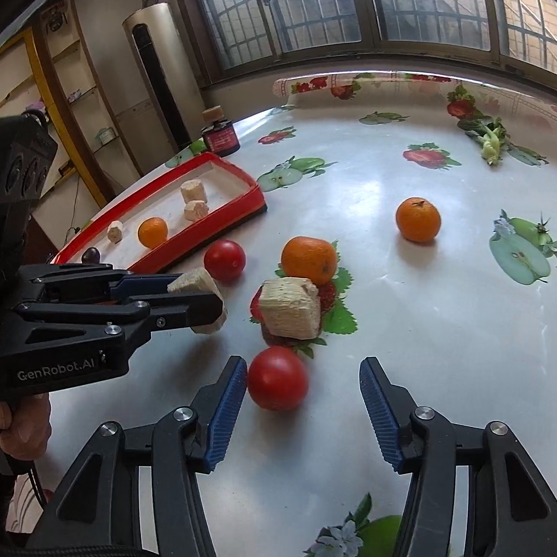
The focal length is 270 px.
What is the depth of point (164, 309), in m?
0.121
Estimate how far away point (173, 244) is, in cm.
21.3
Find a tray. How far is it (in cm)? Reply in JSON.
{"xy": [224, 183], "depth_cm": 31.8}
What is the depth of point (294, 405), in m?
0.123
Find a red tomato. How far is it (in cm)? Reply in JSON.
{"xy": [276, 377], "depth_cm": 12.0}
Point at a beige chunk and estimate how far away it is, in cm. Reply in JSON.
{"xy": [289, 301], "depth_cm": 14.0}
